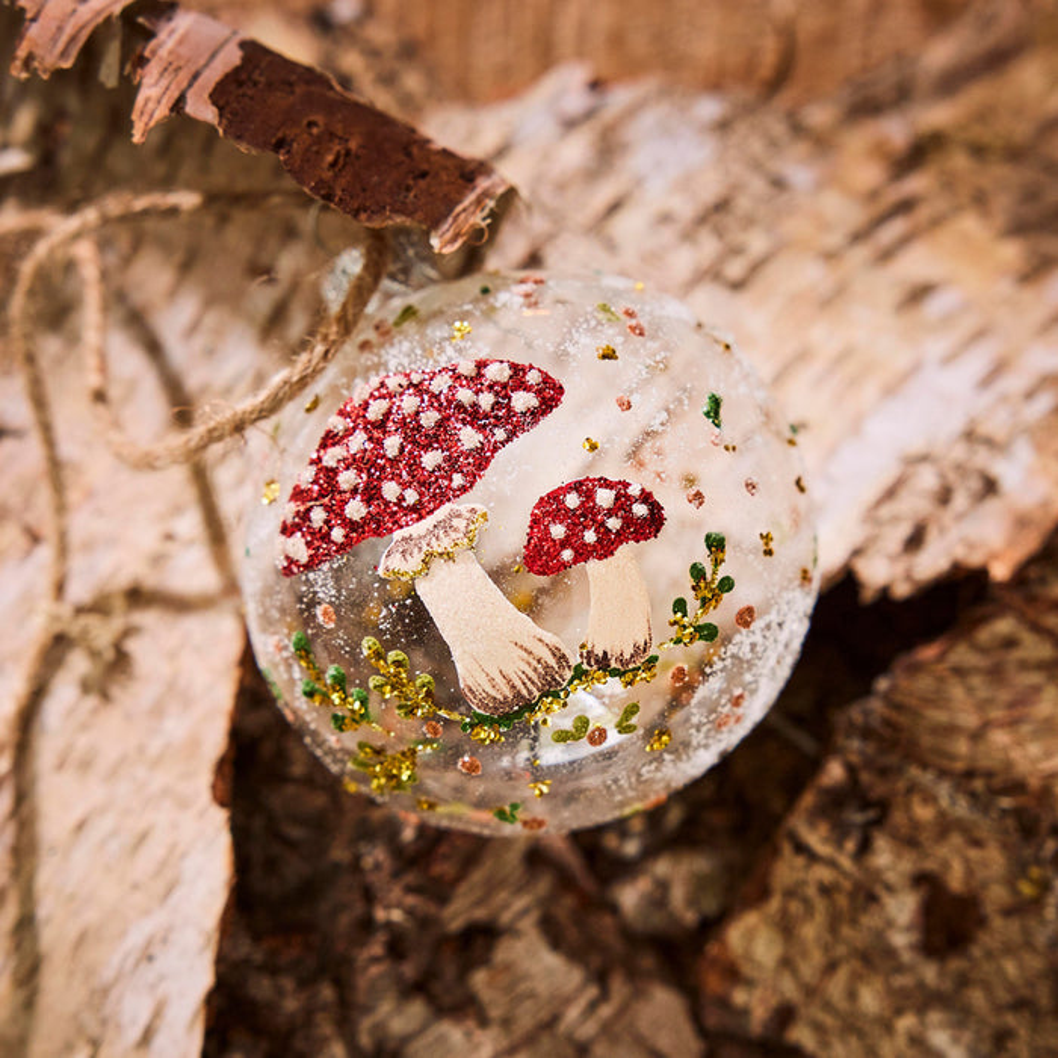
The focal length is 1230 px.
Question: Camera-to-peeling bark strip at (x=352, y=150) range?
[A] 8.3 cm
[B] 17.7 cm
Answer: B

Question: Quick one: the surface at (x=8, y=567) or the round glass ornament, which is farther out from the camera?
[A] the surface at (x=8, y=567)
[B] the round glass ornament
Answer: A

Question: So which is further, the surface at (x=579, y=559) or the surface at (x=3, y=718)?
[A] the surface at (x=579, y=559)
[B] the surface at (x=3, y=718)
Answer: B

